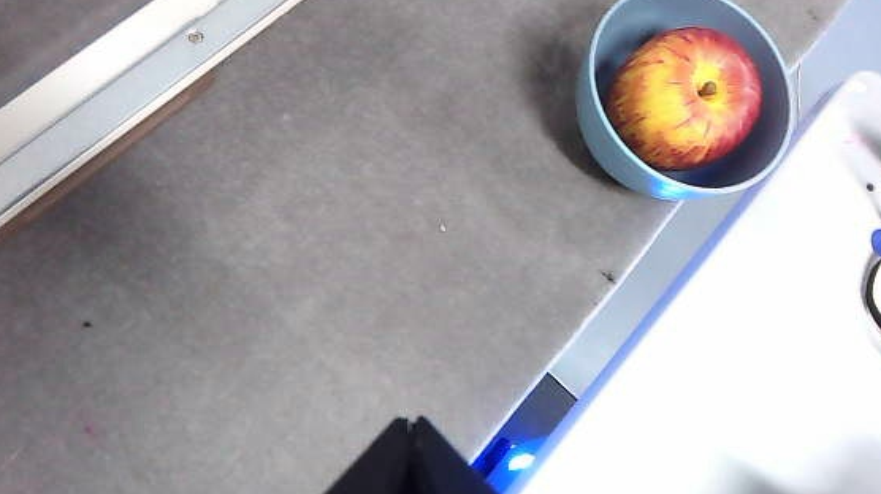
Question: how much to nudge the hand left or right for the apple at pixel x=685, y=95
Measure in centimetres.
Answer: right by 14.2

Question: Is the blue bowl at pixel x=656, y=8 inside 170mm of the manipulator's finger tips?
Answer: No.

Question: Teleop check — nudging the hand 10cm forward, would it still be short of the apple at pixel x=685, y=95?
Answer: Yes.

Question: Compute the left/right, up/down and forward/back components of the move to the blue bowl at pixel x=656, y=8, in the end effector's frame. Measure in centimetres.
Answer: right by 13.5, up by 8.0, forward by 32.3

